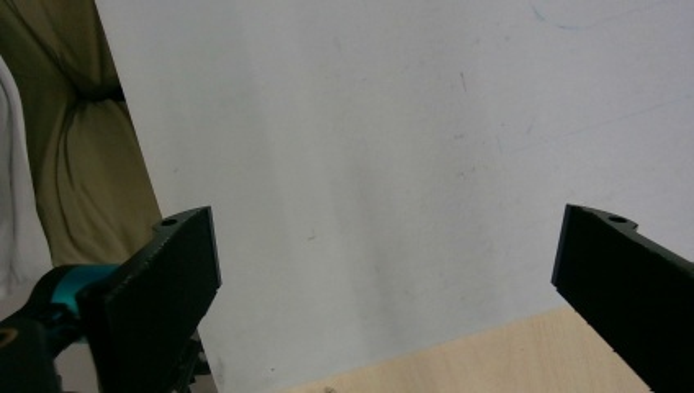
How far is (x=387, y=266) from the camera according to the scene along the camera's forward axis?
0.260m

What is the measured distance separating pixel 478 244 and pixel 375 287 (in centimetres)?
8.2

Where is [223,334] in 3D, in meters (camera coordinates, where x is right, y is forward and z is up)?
(-0.090, 0.260, -0.101)

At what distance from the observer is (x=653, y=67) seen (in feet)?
0.849

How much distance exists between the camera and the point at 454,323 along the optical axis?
0.864 ft

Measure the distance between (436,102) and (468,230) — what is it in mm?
96

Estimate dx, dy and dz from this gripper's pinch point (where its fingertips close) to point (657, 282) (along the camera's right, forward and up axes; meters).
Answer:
(0.051, -0.045, -0.008)

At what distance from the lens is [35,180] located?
0.348 metres

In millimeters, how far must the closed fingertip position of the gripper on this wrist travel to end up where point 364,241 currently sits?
149

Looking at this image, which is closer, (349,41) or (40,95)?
(349,41)

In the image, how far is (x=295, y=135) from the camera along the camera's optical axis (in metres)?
0.255

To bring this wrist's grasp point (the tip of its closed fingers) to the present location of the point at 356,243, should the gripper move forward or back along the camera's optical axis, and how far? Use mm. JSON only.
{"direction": "forward", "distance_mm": 147}

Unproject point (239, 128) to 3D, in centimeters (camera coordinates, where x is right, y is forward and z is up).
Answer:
(-7.6, 25.4, 4.9)

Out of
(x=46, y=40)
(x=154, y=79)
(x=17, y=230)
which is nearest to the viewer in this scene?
(x=154, y=79)

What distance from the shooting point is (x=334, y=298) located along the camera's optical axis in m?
0.261

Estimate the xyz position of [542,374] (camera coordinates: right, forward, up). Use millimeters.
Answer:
(154, 276, -138)

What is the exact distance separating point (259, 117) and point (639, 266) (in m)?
0.231

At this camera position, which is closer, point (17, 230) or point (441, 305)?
point (441, 305)

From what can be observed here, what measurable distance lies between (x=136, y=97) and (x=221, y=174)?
8.2 centimetres

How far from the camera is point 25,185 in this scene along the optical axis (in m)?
0.335

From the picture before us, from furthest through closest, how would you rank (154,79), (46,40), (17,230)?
(46,40) → (17,230) → (154,79)

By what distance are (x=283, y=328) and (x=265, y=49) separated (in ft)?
0.663

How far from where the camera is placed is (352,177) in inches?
10.12

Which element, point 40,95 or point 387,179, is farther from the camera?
point 40,95

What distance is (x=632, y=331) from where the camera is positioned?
73mm

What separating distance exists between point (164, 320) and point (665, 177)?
337mm

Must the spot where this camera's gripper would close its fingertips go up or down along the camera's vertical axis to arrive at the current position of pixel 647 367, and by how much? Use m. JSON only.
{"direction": "down", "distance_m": 0.025}
